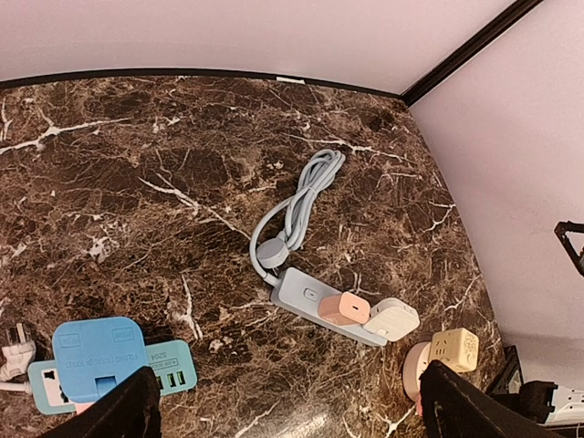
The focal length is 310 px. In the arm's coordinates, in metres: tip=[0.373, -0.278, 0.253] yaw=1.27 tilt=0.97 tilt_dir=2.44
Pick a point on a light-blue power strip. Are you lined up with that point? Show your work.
Light-blue power strip: pixel (171, 364)
Where the gripper would land if lowered vertically: (179, 365)
Offset right in the image ~ -0.008 m
Offset up in the image ~ 0.000 m
Image right, in the arm's axes = (cos(yaw), sin(yaw)) = (cos(1.27), sin(1.27)) = (0.296, 0.955)
Image up, in the arm's axes = (-sin(yaw), cos(yaw)) = (-0.955, 0.296)
Move = offset right * image right + offset up * image up = -0.008 * (0.296, 0.955) + 0.000 * (-0.955, 0.296) = (-0.002, -0.008) m
Goal = tip + move = (0.373, -0.278) + (-0.002, -0.008) = (0.371, -0.286) m
Distance to move = sqrt((-0.002)**2 + (-0.008)**2) = 0.008 m
Lined up (within 0.02 m)? 0.008 < 0.02, so yes
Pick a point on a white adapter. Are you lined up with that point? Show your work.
White adapter: pixel (394, 319)
Where the gripper would land if lowered vertically: (179, 365)
Offset right in the image ~ 0.244 m
Offset up in the image ~ 0.051 m
Image right, in the arm's axes = (cos(yaw), sin(yaw)) = (cos(1.27), sin(1.27)) = (0.296, 0.955)
Image up, in the arm's axes = (-sin(yaw), cos(yaw)) = (-0.955, 0.296)
Move = offset right * image right + offset up * image up = 0.244 * (0.296, 0.955) + 0.051 * (-0.955, 0.296) = (0.024, 0.248) m
Goal = tip + move = (0.373, -0.278) + (0.024, 0.248) = (0.397, -0.030) m
Distance to move = sqrt(0.024**2 + 0.248**2) = 0.249 m
Lined up (within 0.02 m)? 0.249 >= 0.02, so no
